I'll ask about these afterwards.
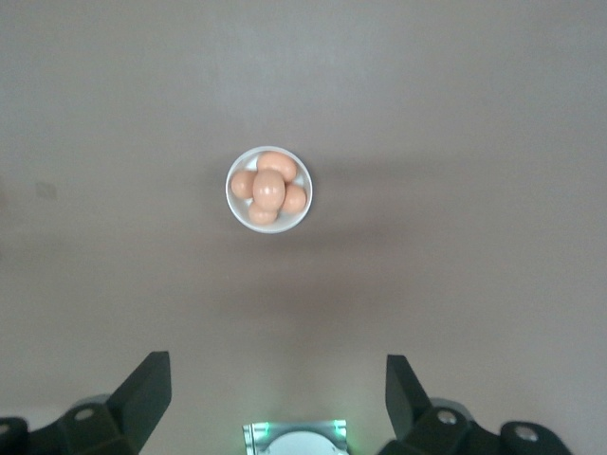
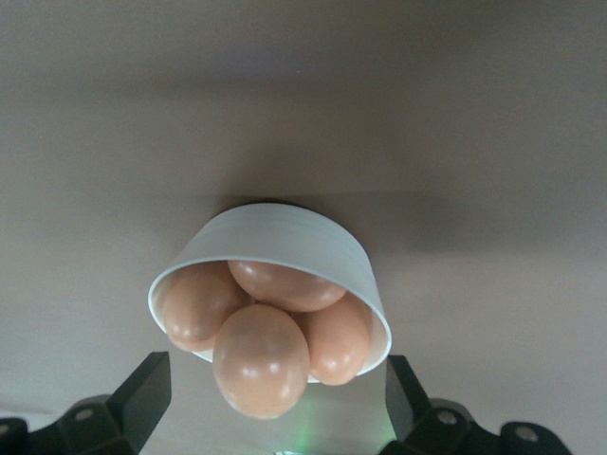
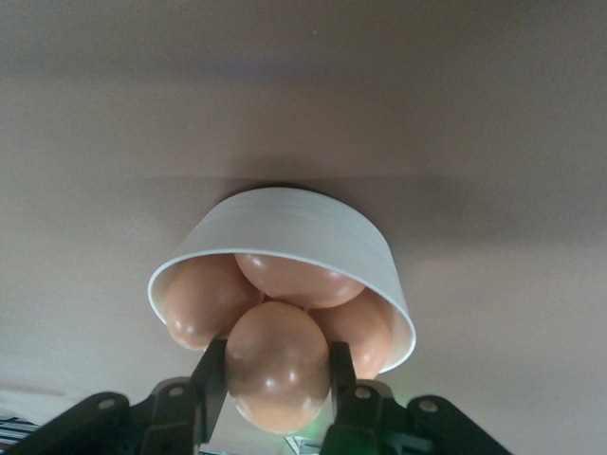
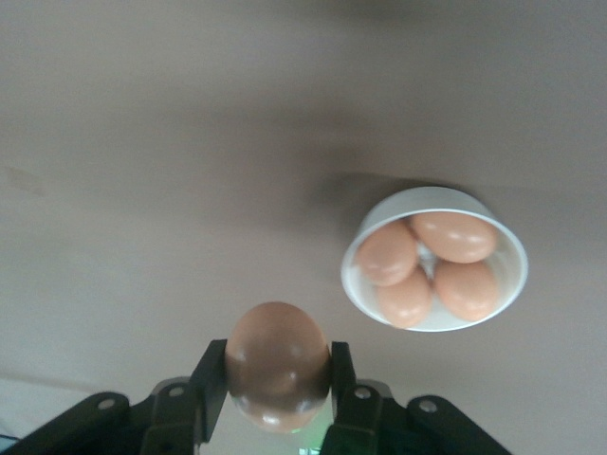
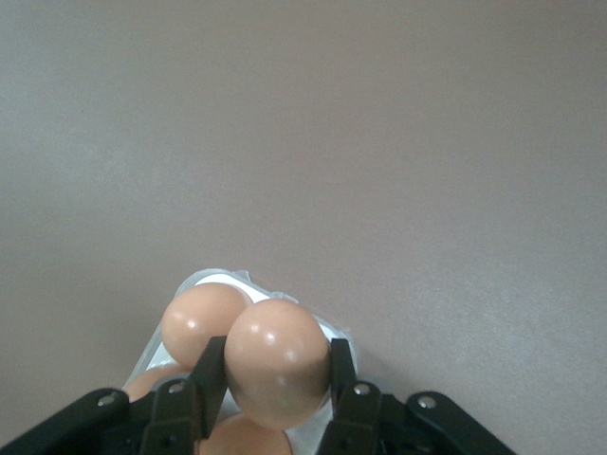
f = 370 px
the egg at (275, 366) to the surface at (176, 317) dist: 5.4 centimetres
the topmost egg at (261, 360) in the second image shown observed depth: 15.2 centimetres
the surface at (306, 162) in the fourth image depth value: 26.1 centimetres
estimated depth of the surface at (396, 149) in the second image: 15.0 centimetres
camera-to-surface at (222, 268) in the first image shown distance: 59.1 centimetres
